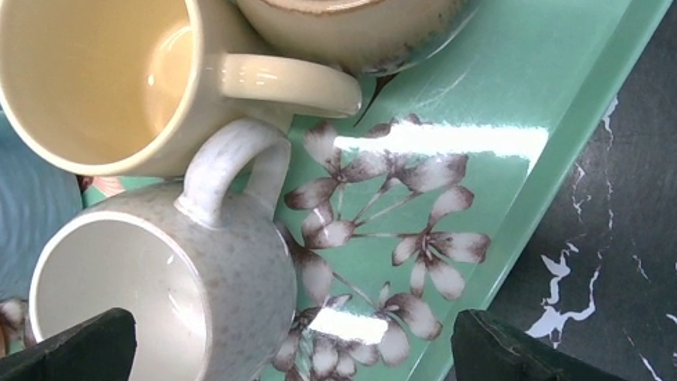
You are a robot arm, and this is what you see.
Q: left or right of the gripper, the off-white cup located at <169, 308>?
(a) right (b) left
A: b
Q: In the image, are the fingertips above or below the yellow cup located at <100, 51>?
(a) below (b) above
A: a
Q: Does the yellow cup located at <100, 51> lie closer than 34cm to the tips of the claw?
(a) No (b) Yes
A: b
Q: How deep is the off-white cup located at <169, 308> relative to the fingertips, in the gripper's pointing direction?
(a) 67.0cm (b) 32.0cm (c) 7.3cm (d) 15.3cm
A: c
